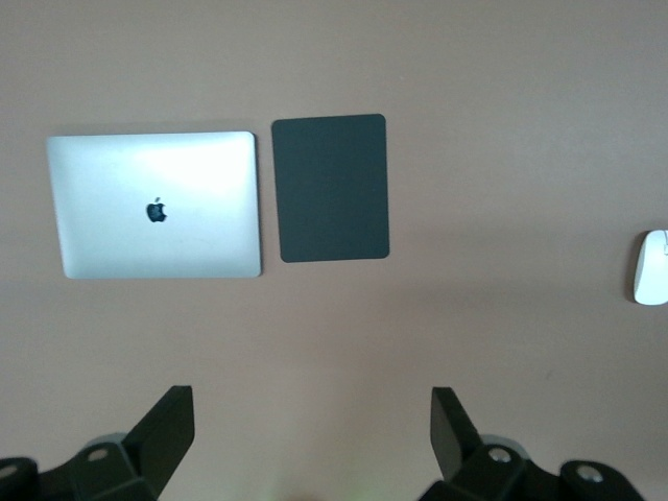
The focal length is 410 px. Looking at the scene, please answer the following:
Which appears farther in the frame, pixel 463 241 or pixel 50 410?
pixel 50 410

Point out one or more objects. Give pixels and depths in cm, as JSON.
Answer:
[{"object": "mouse", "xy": [652, 267], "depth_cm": 58.3}]

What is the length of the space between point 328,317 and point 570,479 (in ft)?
1.770

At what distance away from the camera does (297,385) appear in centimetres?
64.9

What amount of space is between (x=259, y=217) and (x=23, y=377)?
47.6 cm

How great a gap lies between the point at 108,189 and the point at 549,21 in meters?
0.669

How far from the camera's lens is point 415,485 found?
677 millimetres

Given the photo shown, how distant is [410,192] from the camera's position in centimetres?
59.2

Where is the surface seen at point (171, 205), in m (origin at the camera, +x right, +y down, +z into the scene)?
(-0.245, -0.074, 0.595)

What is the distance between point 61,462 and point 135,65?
2.159 feet

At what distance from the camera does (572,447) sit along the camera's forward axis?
661mm

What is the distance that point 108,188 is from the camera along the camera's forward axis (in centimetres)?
59.4

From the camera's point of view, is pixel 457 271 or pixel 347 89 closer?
pixel 347 89

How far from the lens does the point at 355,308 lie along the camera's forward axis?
2.049 ft

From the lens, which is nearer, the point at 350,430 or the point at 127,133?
the point at 127,133

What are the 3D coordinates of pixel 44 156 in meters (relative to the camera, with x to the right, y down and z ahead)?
(-0.433, -0.146, 0.592)

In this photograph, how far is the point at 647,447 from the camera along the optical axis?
65.8 centimetres

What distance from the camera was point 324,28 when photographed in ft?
1.821
